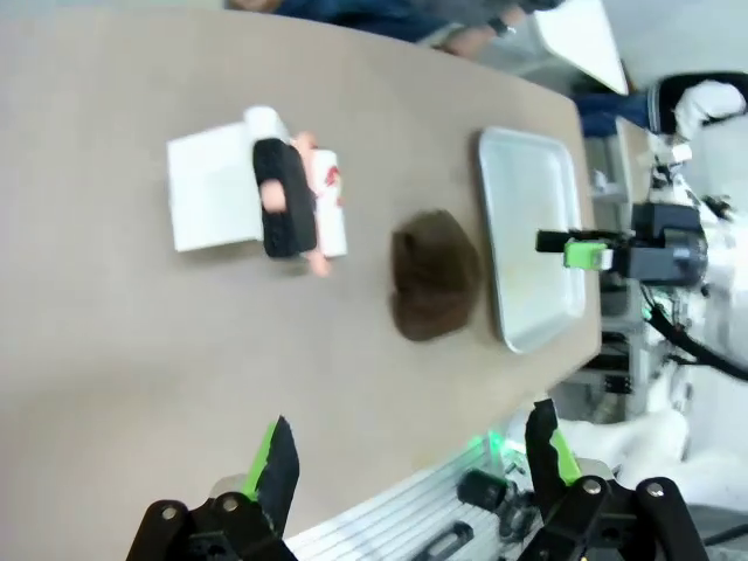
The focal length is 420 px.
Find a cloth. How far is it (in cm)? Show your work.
Location: (435, 275)
Opposite edges: (436, 210), (436, 338)
Size in pixels = 338 - 210 = 128 px
True size: about 16.5 cm
Distance = focal length * true size / size in pixels = 420 * 16.5 / 128 = 54.1 cm
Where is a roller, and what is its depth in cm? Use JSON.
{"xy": [286, 199], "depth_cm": 26.1}
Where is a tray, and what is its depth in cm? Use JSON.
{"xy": [516, 175], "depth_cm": 68.4}
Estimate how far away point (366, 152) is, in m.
0.492
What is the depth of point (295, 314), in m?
0.435
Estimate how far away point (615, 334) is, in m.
1.829
